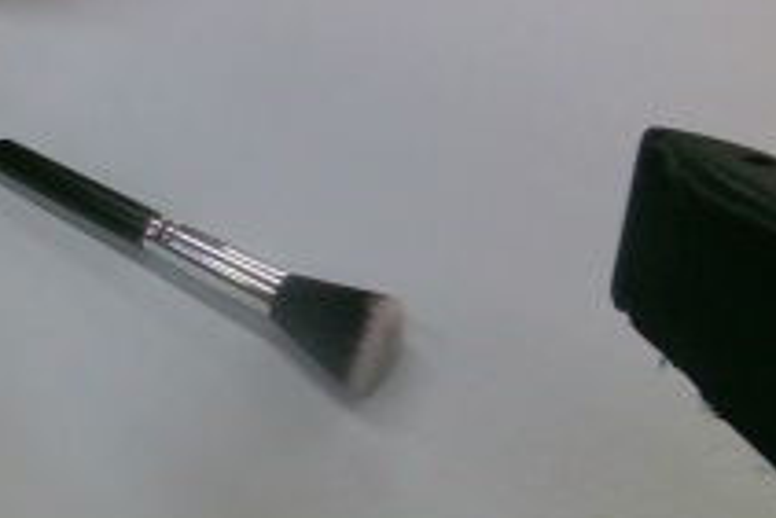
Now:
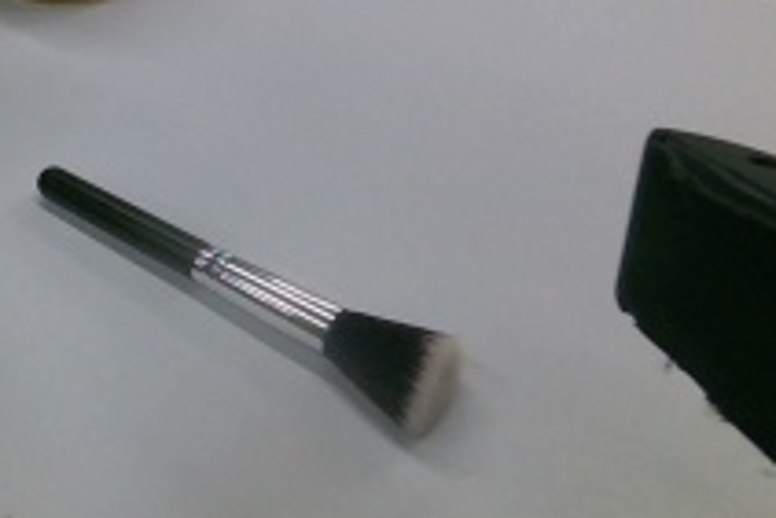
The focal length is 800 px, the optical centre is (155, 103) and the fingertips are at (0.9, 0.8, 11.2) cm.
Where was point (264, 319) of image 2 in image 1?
[213, 286]
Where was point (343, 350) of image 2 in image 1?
[290, 314]
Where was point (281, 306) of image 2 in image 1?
[230, 273]
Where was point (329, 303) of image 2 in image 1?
[277, 269]
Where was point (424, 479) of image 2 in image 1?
[367, 437]
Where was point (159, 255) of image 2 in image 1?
[112, 225]
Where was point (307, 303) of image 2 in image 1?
[256, 269]
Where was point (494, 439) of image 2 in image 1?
[437, 397]
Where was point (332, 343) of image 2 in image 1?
[279, 307]
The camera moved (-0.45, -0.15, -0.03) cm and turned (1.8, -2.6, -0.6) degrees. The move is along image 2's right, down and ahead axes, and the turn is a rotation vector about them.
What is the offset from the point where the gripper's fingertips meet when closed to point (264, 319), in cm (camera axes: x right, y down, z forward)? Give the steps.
Same point in image 1: (213, 286)
Lens distortion: small
With the camera's turn undone = (213, 286) rotated by (-1.8, 2.6, 0.6) degrees = (248, 314)
Shift in x = 248 - 264 = -16 px
Pixels from centre = 248 - 155 = 93 px
Depth = (focal length · move right - pixels from centre · move ahead) / shift = (800 · (-0.45) - 93 · (-0.03)) / (-16) = (-360 - (-2.79)) / (-16) = -357.21 / (-16) = 22.3 cm
Right of the camera = (x - centre x) · depth / focal length = (264 - 155) · 22.3 / 800 = 3.0 cm
Down from the camera = (y - centre y) · depth / focal length = (319 - 103) · 22.3 / 800 = 6.0 cm
Offset = (right, down, depth) - fingertips = (3.0, 6.0, 22.3) - (0.9, 0.8, 11.2) = (2.1, 5.2, 11.1) cm
Between the fingers? no
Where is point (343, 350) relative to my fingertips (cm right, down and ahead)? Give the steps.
Same point in image 1: (290, 314)
Lens distortion: small, but there's too little parallax to triangulate reliably
Depth ≈ 19.9 cm
Right of the camera = (x - centre x) · depth / focal length = (343 - 155) · 19.9 / 800 = 4.7 cm
Down from the camera = (y - centre y) · depth / focal length = (350 - 103) · 19.9 / 800 = 6.1 cm
Offset = (right, down, depth) - fingertips = (4.7, 6.1, 19.9) - (0.9, 0.8, 11.2) = (3.8, 5.3, 8.7) cm
Between the fingers? no
